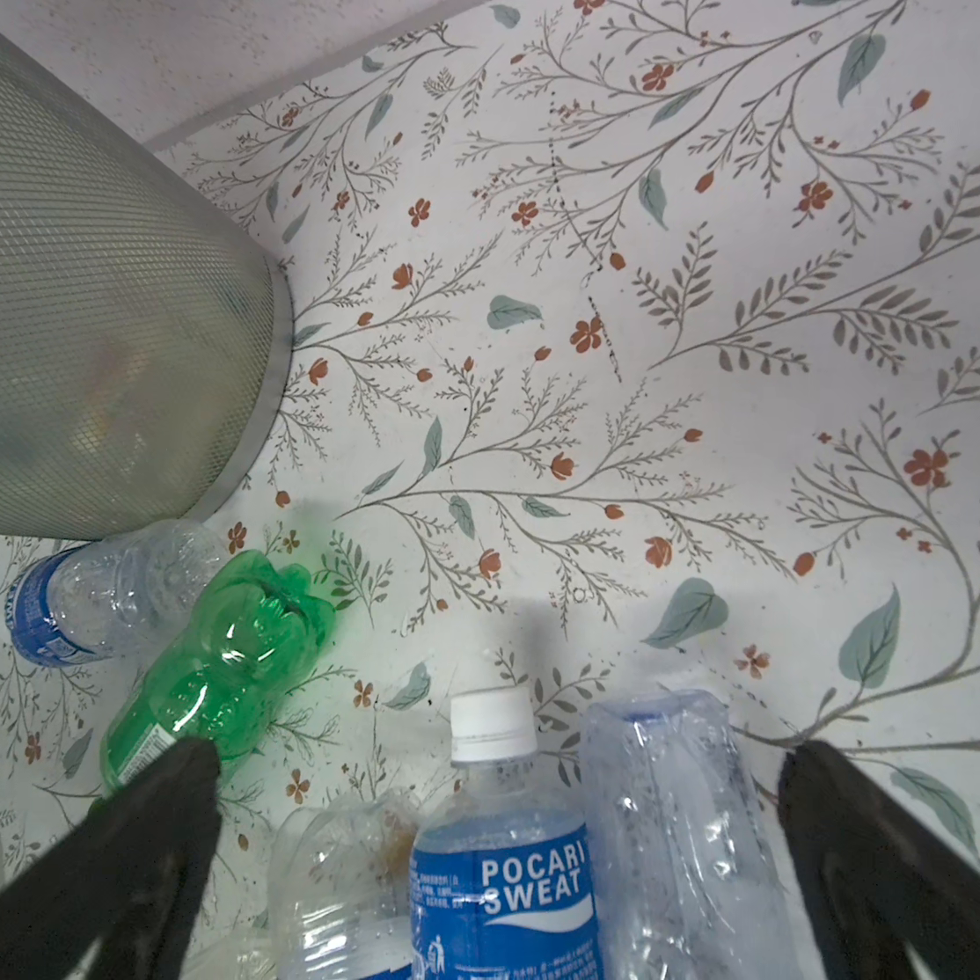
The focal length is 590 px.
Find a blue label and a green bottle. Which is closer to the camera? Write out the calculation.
Blue label: pixel (501, 908), depth ~ 17.7 cm
Green bottle: pixel (220, 681), depth ~ 27.7 cm
Comparison: 17.7 < 27.7
Closer: blue label
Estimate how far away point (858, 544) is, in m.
0.211
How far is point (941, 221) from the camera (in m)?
0.226
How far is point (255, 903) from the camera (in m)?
0.289
